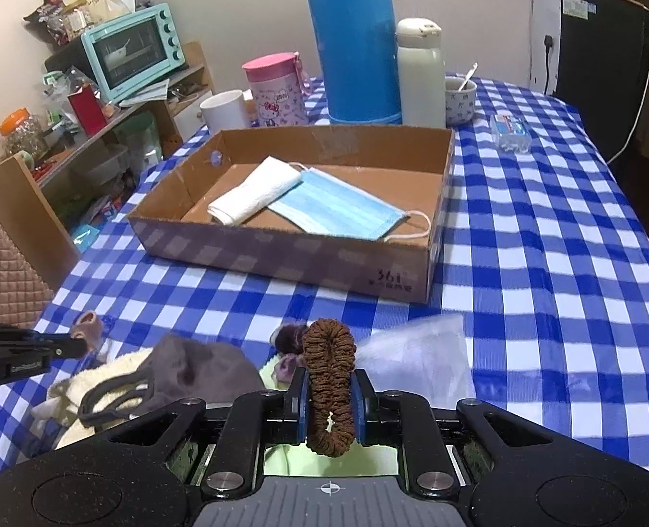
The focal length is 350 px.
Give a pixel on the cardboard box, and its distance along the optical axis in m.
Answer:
(282, 252), 0.314 m

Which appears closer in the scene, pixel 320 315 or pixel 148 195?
pixel 320 315

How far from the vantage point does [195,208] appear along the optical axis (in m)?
0.475

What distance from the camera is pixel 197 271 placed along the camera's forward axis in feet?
1.256

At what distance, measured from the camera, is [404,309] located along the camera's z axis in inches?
11.81

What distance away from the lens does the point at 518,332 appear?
26.1 cm

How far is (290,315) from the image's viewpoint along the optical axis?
315mm

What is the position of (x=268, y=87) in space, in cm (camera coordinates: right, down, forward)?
(-9.2, -29.2, 53.8)

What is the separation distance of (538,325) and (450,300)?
0.083 metres

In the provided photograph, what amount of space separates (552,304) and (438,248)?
11.8cm

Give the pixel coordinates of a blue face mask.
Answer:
[335, 209]

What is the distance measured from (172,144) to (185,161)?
2.920ft

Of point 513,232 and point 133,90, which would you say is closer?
point 513,232

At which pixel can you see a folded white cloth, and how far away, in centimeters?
(253, 190), 43.7 centimeters

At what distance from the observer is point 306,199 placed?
17.04 inches

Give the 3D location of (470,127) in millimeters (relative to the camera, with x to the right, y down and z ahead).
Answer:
(238, -229, 529)

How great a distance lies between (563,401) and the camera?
210 mm

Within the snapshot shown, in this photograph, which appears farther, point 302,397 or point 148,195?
point 148,195

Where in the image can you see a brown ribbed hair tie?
(329,386)

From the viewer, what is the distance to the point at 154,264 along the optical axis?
407mm

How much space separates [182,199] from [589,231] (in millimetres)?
511
